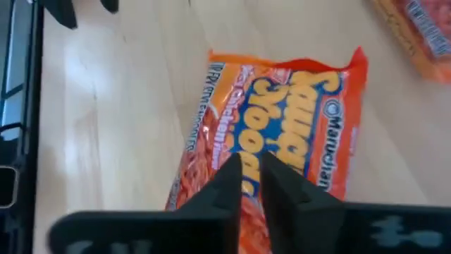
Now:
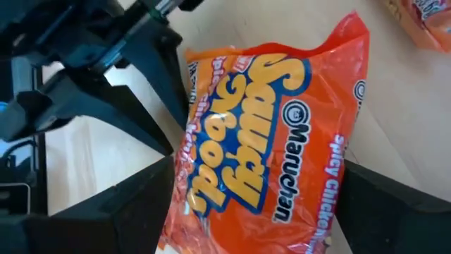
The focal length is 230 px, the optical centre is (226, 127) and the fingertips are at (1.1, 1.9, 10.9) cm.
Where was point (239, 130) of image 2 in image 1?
[283, 119]
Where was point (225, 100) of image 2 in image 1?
[265, 96]
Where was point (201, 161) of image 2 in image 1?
[240, 148]
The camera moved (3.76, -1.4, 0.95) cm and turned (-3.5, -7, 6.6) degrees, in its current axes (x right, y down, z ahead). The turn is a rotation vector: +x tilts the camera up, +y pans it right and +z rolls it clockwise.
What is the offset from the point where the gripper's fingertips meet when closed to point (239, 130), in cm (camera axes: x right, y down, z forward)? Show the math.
In image 1: (283, 119)
Lens distortion: small
With the camera's turn undone = (283, 119) rotated by (3.5, 7, -6.6) degrees = (312, 96)
Parallax in x = 312 − 239 = 73 px
Pixels from centre = 312 − 226 = 86 px
Depth = (focal length × move right − pixels from centre × move ahead) / parallax = (230 × 3.76 − 86 × 0.95) / 73 = (864.8 − 81.7) / 73 = 783.1 / 73 = 10.7 cm
Right of the camera = (x − centre x) × depth / focal length = (239 − 226) × 10.7 / 230 = 0.6 cm
Down from the camera = (y − centre y) × depth / focal length = (130 − 127) × 10.7 / 230 = 0.1 cm
From the fingertips = (right, down, depth) − fingertips = (0.6, 0.1, 10.7) − (1.1, 1.9, 10.9) = (-0.5, -1.8, -0.2) cm
Between the fingers? maybe
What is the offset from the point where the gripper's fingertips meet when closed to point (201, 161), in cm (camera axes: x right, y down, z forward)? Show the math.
In image 1: (240, 148)
Lens distortion: small
With the camera's turn undone = (240, 148) rotated by (3.5, 7, -6.6) degrees = (270, 131)
Parallax in x = 270 − 201 = 69 px
Pixels from centre = 270 − 226 = 44 px
Depth = (focal length × move right − pixels from centre × move ahead) / parallax = (230 × 3.76 − 44 × 0.95) / 69 = (864.8 − 41.8) / 69 = 823 / 69 = 11.9 cm
Right of the camera = (x − centre x) × depth / focal length = (201 − 226) × 11.9 / 230 = -1.3 cm
Down from the camera = (y − centre y) × depth / focal length = (161 − 127) × 11.9 / 230 = 1.8 cm
From the fingertips = (right, down, depth) − fingertips = (-1.3, 1.8, 11.9) − (1.1, 1.9, 10.9) = (-2.4, -0.1, 1.0) cm
Between the fingers? maybe
